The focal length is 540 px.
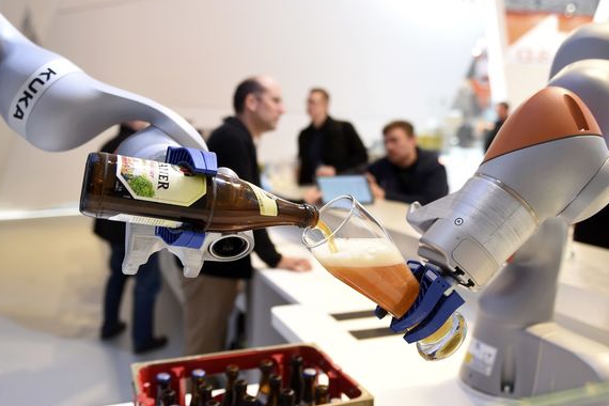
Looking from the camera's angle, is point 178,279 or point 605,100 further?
point 178,279

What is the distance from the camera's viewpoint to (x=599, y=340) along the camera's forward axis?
4.47ft

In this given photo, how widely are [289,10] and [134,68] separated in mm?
1819

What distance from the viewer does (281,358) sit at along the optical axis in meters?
1.05

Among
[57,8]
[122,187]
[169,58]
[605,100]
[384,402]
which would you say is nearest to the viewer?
[122,187]

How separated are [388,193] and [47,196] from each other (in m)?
3.98

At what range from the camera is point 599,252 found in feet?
6.06

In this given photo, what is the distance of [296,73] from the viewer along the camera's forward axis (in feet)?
19.1

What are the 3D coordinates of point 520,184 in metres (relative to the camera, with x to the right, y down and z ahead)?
(0.30, -0.03, 0.77)

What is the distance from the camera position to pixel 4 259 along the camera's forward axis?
441 cm

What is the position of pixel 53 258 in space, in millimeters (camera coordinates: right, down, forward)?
(-2105, 462, 4487)

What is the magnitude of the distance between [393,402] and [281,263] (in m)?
0.96

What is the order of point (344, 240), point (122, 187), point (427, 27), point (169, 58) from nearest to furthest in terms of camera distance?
1. point (122, 187)
2. point (344, 240)
3. point (169, 58)
4. point (427, 27)

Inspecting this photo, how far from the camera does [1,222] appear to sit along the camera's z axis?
5243 millimetres

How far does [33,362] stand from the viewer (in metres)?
2.60

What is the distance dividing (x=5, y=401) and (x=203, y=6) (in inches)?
149

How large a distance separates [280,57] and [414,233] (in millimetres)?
4598

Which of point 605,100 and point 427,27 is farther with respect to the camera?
point 427,27

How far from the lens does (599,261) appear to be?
5.65 feet

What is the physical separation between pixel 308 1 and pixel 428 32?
1.49 metres

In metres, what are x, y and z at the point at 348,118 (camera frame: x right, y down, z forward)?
(0.51, -0.99, 6.35)

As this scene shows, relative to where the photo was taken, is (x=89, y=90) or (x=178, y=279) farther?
(x=178, y=279)

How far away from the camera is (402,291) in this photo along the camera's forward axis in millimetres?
713
